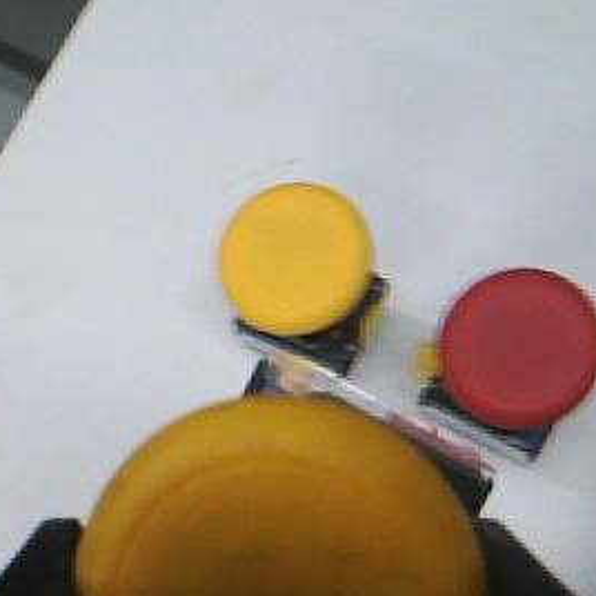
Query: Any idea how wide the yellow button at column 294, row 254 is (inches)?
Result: Approx. 1.4 in.
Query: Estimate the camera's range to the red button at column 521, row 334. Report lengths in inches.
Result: Approx. 9.9 in.
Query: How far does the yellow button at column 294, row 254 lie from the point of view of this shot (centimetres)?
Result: Approx. 26.4 cm.
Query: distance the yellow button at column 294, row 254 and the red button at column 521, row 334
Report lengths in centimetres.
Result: Approx. 5.7 cm.
